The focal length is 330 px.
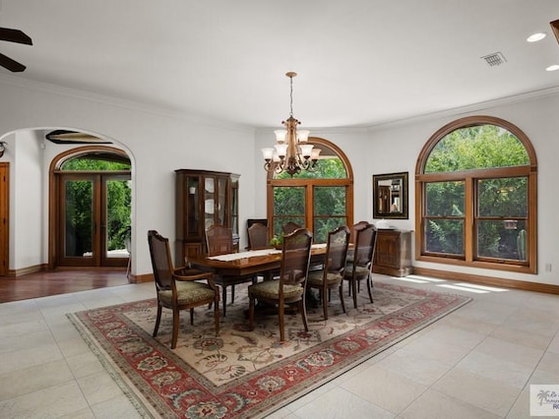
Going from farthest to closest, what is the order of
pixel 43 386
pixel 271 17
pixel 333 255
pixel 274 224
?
1. pixel 274 224
2. pixel 333 255
3. pixel 271 17
4. pixel 43 386

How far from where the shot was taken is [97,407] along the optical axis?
2.14 m

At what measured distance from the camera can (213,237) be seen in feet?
14.3

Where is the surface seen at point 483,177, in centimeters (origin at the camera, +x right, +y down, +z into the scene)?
(342, -54, 551)

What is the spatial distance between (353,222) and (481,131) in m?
2.85

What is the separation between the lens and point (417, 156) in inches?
248

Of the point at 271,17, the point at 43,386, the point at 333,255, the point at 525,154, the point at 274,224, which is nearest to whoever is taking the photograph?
the point at 43,386

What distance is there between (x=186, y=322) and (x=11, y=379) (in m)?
1.50

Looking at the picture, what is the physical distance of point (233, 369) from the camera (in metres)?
2.58

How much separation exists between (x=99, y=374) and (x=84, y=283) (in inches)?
146

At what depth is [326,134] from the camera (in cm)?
716

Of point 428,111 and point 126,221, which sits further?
point 126,221

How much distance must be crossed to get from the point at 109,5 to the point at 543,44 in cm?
423

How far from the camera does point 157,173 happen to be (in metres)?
5.86

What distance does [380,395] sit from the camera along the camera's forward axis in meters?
2.21

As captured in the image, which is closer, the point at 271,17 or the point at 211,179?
the point at 271,17

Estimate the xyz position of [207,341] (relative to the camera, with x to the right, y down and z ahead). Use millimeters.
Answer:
(-666, 1224, 3115)

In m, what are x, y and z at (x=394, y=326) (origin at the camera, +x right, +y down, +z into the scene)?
(1.21, 1.23, 3.49)

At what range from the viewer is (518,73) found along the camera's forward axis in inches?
165

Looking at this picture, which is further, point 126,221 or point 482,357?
point 126,221

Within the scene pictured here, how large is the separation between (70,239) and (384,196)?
262 inches

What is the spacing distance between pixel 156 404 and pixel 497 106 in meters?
6.10

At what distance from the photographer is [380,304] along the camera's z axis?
14.1 ft
